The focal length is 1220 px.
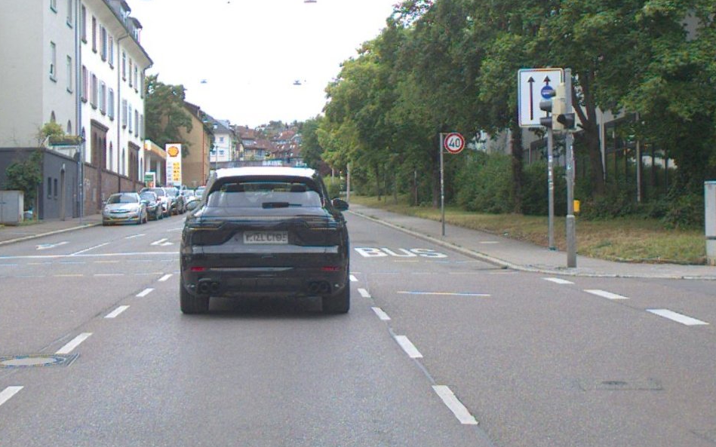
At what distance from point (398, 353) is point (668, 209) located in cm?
2687

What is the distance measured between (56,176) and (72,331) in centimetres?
4474

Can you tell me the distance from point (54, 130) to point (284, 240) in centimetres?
4018

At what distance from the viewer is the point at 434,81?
135 ft

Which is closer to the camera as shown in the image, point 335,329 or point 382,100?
point 335,329

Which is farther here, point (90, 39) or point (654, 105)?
point (90, 39)

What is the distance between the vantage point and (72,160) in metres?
60.1

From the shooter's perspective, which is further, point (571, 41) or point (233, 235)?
point (571, 41)

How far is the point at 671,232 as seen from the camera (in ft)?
92.6

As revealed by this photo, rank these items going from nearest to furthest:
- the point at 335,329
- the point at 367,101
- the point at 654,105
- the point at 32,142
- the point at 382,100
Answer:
the point at 335,329
the point at 654,105
the point at 32,142
the point at 382,100
the point at 367,101

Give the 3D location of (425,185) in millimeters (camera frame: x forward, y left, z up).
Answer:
(72380, -3964, 2123)

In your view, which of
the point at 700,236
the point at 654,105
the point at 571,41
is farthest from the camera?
the point at 571,41

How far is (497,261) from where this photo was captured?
2501 centimetres

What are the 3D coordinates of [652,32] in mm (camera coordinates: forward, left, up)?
(31317, -7550, 4685)

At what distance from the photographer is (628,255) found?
2394 cm

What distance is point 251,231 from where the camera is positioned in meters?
13.2

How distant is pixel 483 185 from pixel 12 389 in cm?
4607

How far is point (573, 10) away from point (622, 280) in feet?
33.4

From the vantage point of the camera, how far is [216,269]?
43.2ft

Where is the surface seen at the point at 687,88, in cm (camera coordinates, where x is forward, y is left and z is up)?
(2778, -747, 292)

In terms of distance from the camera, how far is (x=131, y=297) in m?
16.6

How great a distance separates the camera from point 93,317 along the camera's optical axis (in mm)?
13756

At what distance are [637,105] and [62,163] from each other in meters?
37.3
